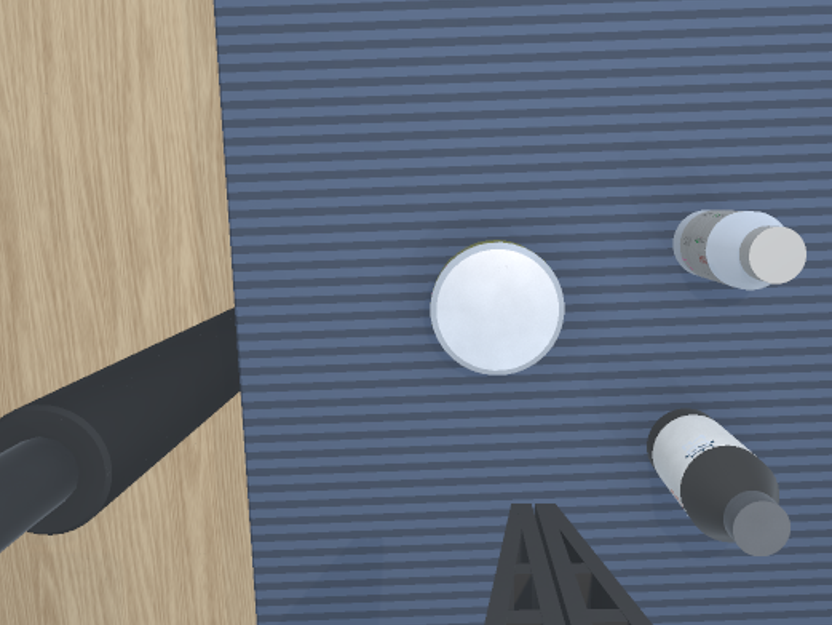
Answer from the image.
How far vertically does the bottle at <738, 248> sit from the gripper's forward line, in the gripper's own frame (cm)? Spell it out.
Four centimetres up
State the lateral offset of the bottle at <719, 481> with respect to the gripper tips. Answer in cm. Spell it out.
Thirteen centimetres to the right
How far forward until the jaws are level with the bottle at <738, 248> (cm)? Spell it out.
Twenty-two centimetres
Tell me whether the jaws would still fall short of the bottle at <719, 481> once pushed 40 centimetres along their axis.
No
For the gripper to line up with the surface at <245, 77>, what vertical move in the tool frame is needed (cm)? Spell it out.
Fourteen centimetres up
